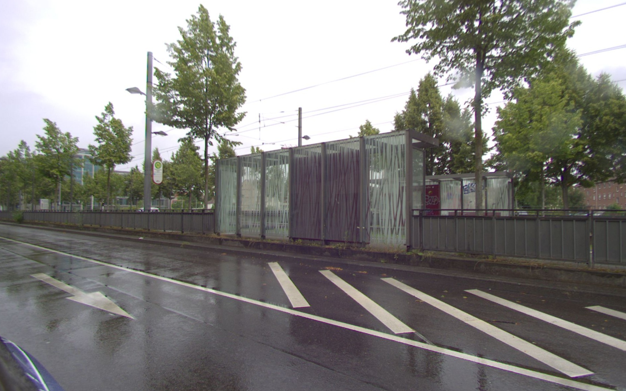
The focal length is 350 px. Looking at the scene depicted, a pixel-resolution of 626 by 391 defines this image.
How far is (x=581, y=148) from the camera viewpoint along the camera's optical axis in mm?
15147

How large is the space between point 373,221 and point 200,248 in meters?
6.14

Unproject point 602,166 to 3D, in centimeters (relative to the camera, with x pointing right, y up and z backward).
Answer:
(1890, 183, -2278)

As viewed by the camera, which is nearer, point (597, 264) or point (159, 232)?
point (597, 264)

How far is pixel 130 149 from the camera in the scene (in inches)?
769

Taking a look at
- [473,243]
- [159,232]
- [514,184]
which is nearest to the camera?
[473,243]

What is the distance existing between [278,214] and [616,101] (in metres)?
22.9

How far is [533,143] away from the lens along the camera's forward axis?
16.1 metres

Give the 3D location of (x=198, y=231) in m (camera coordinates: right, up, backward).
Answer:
(-4.28, -1.31, -12.81)

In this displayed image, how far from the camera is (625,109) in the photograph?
69.7ft

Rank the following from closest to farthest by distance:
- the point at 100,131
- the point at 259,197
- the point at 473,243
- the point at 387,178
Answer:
the point at 473,243 < the point at 387,178 < the point at 259,197 < the point at 100,131

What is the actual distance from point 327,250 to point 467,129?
82.3ft

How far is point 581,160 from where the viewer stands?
22.7 meters

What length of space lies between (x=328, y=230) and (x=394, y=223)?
6.25 feet

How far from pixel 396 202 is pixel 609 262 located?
3.74 metres

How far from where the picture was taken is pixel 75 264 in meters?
8.96

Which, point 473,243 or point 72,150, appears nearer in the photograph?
point 473,243

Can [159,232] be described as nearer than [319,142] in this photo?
No

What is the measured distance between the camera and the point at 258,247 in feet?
34.2

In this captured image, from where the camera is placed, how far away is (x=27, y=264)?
28.9ft

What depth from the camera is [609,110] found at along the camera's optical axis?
2133 centimetres

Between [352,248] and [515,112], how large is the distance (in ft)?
42.7

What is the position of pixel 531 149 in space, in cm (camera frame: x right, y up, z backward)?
(1045, 213, -1668)
